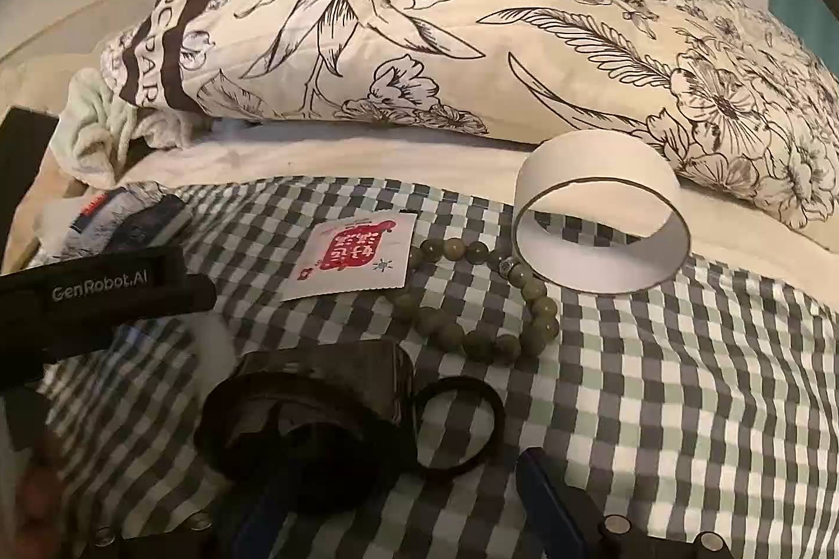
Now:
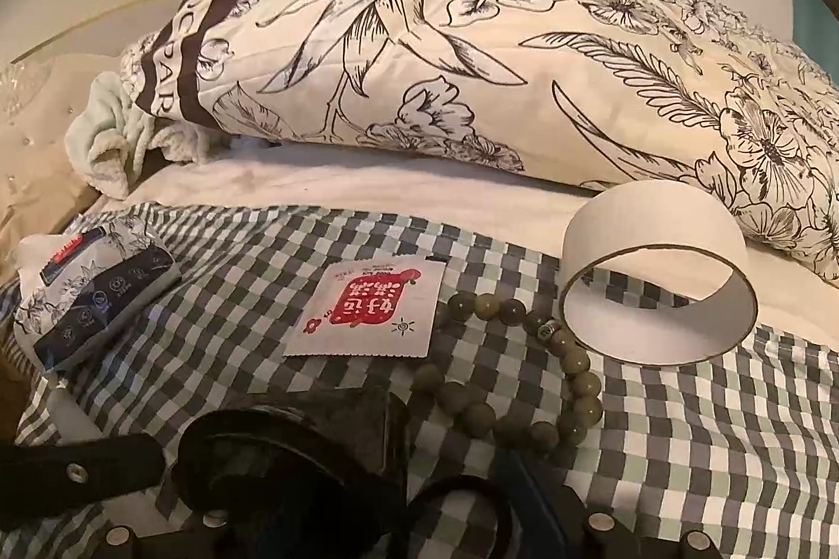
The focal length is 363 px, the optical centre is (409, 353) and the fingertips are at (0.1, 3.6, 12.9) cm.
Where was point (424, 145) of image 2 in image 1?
[396, 116]
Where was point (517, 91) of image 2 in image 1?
[476, 64]
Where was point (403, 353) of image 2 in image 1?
[384, 285]
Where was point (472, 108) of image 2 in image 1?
[437, 81]
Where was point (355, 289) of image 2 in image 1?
[340, 240]
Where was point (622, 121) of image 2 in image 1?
[575, 85]
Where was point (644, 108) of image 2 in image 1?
[596, 72]
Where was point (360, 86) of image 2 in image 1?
[334, 66]
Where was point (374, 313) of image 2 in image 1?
[358, 258]
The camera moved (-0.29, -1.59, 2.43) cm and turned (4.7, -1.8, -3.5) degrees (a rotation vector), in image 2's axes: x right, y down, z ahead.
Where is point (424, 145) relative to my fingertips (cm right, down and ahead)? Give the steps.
Same point in image 1: (396, 116)
Lens distortion: too large to triangulate
Estimated depth: about 22.0 cm
Right of the camera: about 1.0 cm
Down from the camera: about -14.3 cm
From the fingertips = (right, down, depth) - fingertips = (1.0, -14.3, 22.0) - (0.1, 3.6, 12.9) = (0.9, -17.9, 9.1) cm
Would closing now pinch that exact spot? no
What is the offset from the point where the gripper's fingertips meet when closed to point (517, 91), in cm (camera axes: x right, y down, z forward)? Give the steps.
Same point in image 1: (476, 64)
Lens distortion: too large to triangulate
Estimated depth: about 15.9 cm
Right of the camera: about 6.1 cm
Down from the camera: about -14.8 cm
From the fingertips = (right, down, depth) - fingertips = (6.1, -14.8, 15.9) - (0.1, 3.6, 12.9) = (6.0, -18.4, 3.0) cm
Would closing now pinch that exact spot? no
